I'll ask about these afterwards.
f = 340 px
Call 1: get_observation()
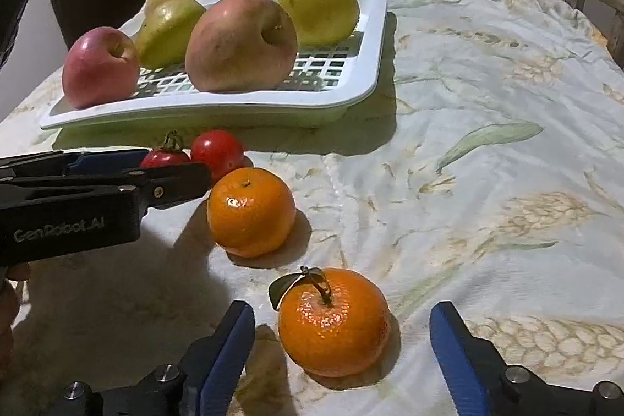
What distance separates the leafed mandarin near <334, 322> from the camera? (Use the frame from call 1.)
about 0.102 m
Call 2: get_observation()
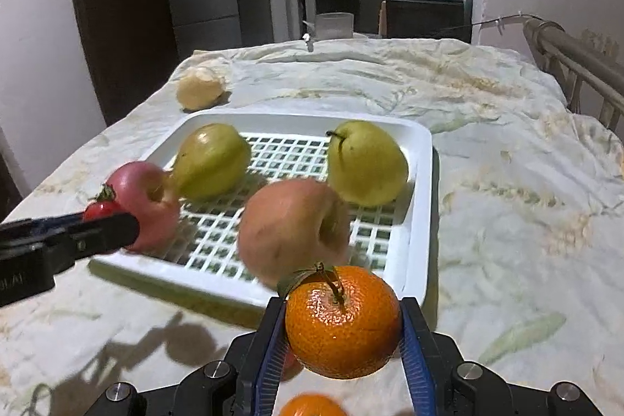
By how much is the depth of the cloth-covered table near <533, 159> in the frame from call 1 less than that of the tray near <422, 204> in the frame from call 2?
0.090 m
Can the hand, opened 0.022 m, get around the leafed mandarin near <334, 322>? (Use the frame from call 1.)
nope
